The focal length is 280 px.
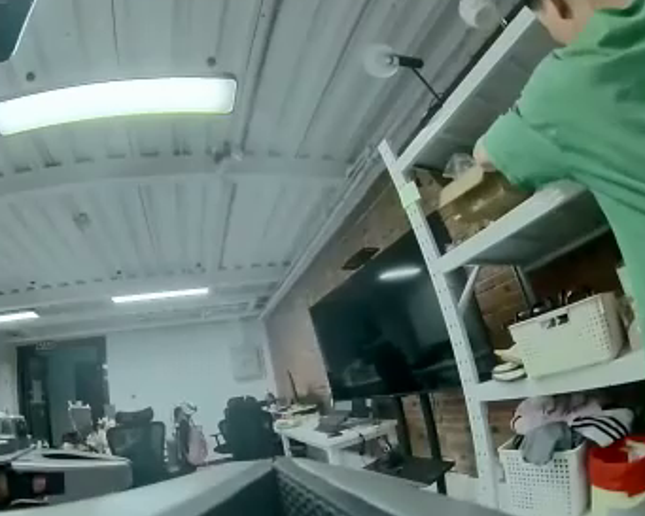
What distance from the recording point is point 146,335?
3.963 m

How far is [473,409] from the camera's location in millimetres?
779

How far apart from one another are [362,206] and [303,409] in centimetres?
221.2

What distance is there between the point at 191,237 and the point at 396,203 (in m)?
2.131

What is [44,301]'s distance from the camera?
8.763 ft

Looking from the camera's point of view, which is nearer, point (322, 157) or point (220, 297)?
point (322, 157)

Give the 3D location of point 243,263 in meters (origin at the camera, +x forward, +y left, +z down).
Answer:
(3.895, 1.101, 0.059)

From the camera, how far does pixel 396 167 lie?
1.133 meters

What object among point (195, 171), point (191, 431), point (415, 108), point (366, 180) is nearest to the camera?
point (415, 108)

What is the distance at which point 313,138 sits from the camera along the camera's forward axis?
2.282m

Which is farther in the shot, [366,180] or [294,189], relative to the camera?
[294,189]

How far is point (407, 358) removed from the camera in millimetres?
1337

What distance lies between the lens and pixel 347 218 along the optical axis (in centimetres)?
273.4

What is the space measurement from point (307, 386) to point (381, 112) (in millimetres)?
3232

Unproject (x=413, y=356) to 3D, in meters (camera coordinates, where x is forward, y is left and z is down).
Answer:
(1.305, -0.448, 0.457)

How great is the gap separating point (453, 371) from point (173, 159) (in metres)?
2.211

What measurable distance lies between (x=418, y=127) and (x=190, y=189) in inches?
72.98

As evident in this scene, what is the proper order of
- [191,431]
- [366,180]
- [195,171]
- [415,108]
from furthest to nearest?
[191,431], [366,180], [195,171], [415,108]

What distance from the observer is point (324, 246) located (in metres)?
3.145

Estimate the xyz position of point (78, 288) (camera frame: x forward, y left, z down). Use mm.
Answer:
(2946, 3189, 253)

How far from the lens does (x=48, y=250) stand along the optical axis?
2219 mm

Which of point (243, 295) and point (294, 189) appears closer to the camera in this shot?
point (294, 189)

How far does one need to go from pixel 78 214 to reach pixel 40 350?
353.2 centimetres
